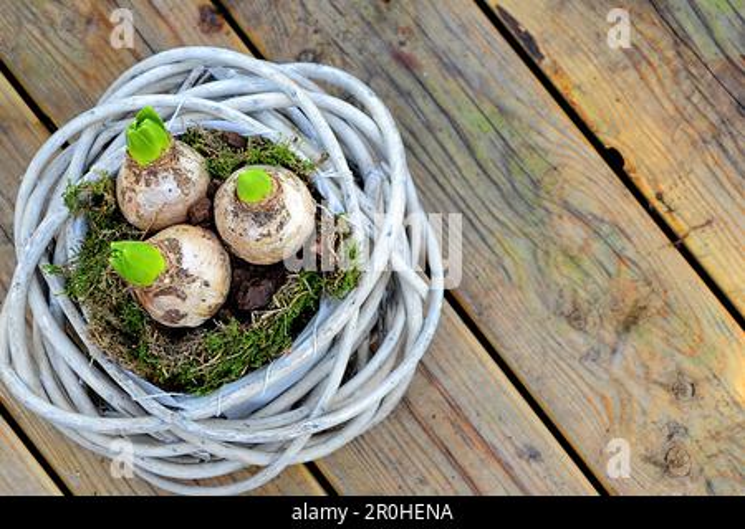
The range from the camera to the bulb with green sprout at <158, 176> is eight hundred fifty-four millimetres.
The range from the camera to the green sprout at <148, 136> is eight hundred nineteen millimetres.
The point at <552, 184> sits one thousand forty-seven millimetres from the camera.
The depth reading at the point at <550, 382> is one thousand fifty-three millimetres.
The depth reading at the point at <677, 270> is one thousand fifty millimetres.
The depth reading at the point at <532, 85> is one thousand forty-eight millimetres.
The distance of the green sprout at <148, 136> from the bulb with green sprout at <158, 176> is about forty millimetres.
